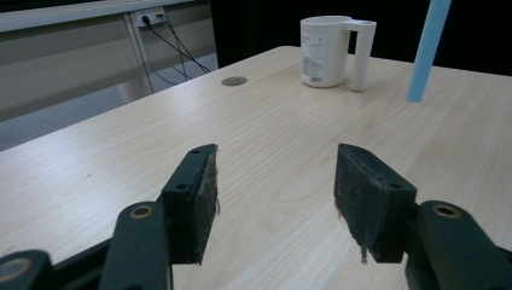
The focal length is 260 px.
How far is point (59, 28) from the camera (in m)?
1.094
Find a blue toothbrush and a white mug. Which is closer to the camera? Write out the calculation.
Blue toothbrush: pixel (418, 90), depth: about 20.9 cm
White mug: pixel (326, 30), depth: about 36.9 cm
Comparison: 20.9 < 36.9
Answer: blue toothbrush
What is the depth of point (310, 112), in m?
0.357
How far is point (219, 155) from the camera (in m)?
0.290
